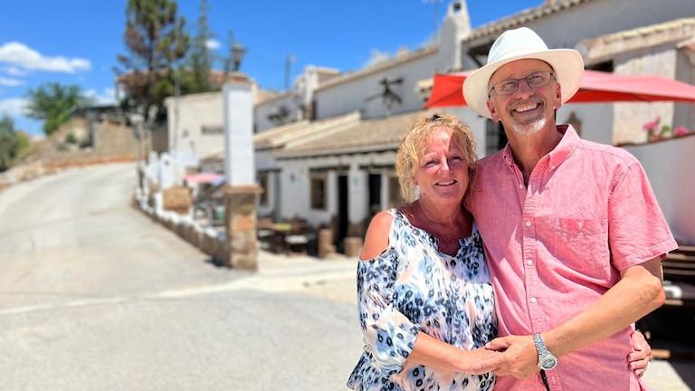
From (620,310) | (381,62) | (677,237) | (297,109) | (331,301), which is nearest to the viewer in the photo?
(620,310)

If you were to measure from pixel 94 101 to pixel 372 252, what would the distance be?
198ft

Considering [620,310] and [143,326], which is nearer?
[620,310]

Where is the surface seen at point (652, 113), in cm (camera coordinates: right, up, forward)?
(424, 114, 655)

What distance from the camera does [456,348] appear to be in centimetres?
153

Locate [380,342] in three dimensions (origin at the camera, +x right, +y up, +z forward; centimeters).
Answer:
(11, -47, 151)

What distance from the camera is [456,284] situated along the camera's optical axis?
1.59 meters

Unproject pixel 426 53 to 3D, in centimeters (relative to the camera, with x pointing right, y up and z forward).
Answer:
(233, 417, 1389)

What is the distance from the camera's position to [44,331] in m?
4.81

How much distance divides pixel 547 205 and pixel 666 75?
623 cm

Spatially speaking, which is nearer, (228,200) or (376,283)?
(376,283)

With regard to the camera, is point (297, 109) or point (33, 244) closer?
point (33, 244)

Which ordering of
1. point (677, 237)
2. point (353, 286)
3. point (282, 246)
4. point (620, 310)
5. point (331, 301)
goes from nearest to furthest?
point (620, 310), point (677, 237), point (331, 301), point (353, 286), point (282, 246)

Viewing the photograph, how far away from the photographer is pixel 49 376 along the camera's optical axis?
3.69m

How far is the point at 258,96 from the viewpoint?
2794cm

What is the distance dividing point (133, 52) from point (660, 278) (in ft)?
119

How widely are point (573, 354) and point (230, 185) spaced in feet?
23.3

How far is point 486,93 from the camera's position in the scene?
1837 millimetres

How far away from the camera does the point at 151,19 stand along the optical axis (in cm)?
3219

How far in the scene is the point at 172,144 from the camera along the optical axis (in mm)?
27250

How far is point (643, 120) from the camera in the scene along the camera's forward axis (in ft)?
21.6

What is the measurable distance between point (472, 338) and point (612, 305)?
434 millimetres

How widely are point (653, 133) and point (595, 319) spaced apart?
19.8 ft
